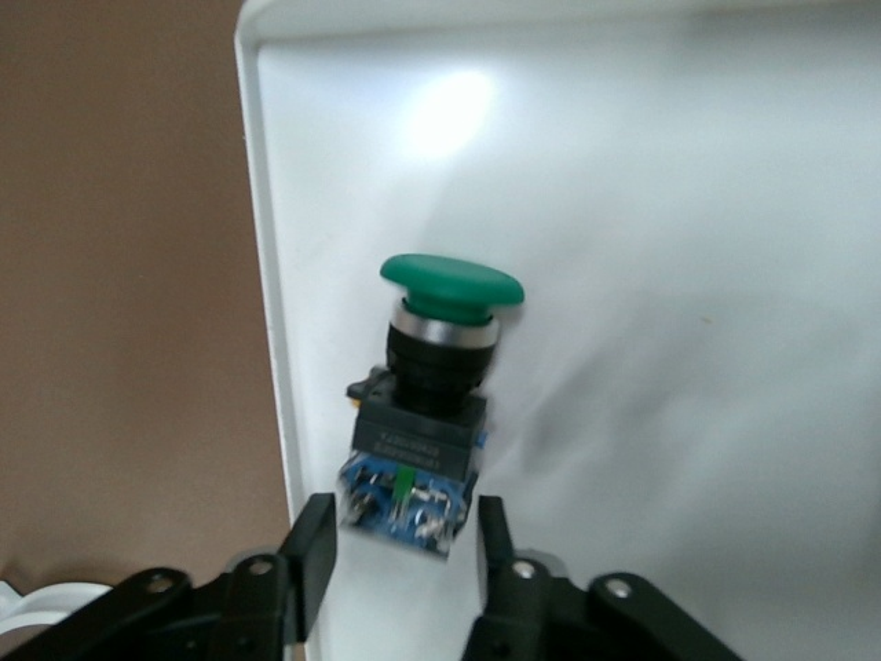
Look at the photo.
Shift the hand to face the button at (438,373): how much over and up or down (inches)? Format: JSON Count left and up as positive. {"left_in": -0.4, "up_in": 2.0}
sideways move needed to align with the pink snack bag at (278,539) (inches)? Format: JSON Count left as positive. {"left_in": null}
